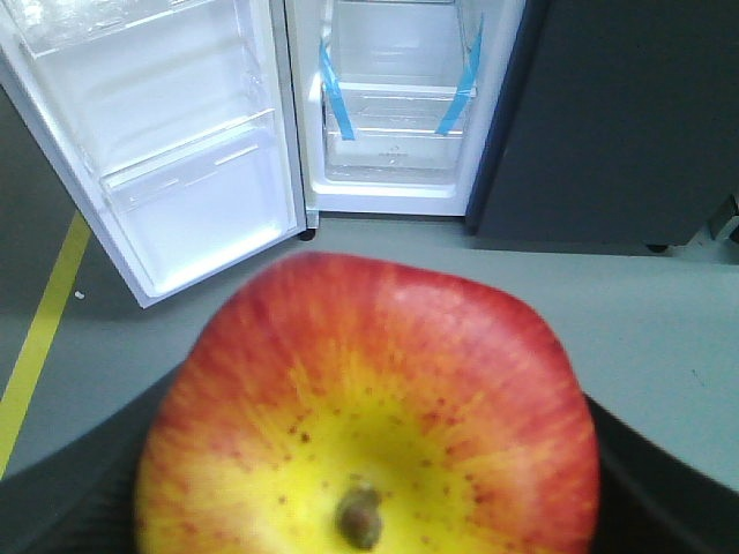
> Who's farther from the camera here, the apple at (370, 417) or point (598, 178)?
point (598, 178)
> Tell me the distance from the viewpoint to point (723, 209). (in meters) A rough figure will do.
1.33
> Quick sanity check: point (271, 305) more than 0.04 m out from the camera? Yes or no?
Yes
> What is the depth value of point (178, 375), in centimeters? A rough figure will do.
9
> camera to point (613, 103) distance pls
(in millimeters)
938
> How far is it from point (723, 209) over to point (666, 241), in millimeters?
206
